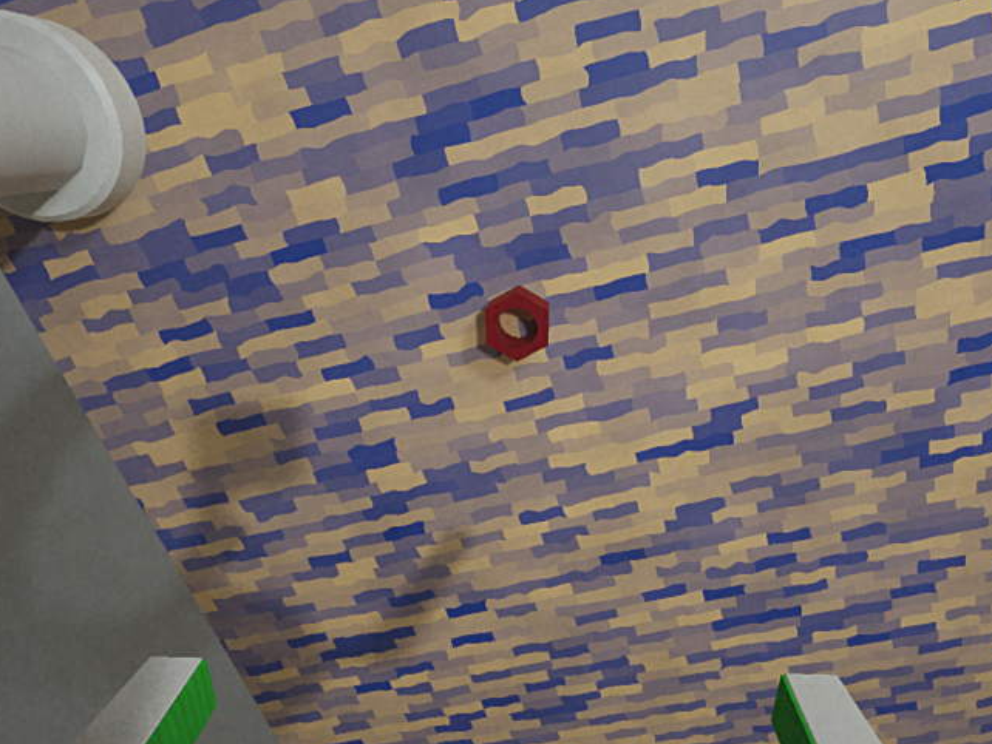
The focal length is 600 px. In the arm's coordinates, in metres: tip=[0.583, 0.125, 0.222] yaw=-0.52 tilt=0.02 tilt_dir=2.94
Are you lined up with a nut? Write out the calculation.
Nut: at (510, 341)
Spot straight below the gripper: (538, 331)
Offset right in the picture ≈ -0.014 m
Offset up in the picture ≈ -0.008 m
Picture right, in the arm's axes = (cos(yaw), sin(yaw)) = (cos(-0.52), sin(-0.52)) = (0.868, -0.497)
Picture up, in the arm's axes = (-sin(yaw), cos(yaw)) = (0.497, 0.868)
Move = offset right * picture right + offset up * picture up = -0.014 * (0.868, -0.497) + (-0.008) * (0.497, 0.868) = (-0.016, 0.000) m
Goal = tip + move = (0.583, 0.125) + (-0.016, 0.000) = (0.567, 0.125) m
Length of the move = sqrt((-0.016)^2 + 0.000^2) = 0.016 m
Lined up (within 0.02 m)? 0.016 < 0.02, so yes
